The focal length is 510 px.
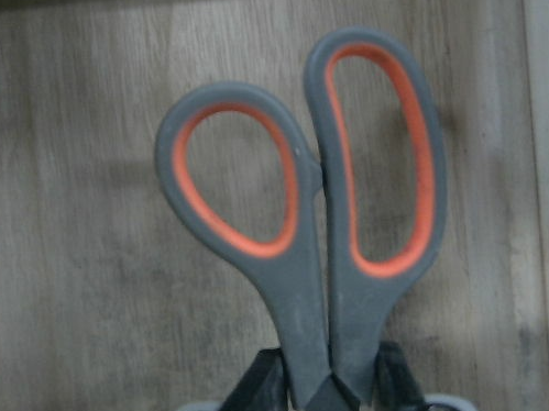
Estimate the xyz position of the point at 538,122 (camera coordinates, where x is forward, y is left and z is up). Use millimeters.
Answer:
(148, -78, 24)

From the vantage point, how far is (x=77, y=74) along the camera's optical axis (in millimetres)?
184

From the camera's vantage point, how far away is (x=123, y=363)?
193mm

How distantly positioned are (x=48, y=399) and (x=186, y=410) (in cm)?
5.2

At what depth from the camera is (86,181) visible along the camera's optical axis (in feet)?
0.616

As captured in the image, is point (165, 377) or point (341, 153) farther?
point (165, 377)

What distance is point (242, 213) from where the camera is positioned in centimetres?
18.7

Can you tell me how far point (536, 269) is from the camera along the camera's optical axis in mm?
153

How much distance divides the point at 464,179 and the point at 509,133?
0.024 m

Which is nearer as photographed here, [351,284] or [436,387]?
[351,284]

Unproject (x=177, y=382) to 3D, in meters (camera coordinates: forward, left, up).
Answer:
(0.193, 0.036, -0.066)

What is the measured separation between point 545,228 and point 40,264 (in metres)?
0.172

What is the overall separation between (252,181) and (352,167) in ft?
0.121

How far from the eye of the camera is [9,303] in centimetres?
19.3

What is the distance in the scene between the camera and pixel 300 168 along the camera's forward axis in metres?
0.139

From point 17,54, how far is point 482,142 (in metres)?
0.171

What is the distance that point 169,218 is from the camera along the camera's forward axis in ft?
0.616

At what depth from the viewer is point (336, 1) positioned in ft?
0.581

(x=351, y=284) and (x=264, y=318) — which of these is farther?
(x=264, y=318)

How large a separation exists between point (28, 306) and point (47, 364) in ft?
0.076

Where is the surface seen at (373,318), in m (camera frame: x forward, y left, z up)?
(0.142, -0.027, -0.031)
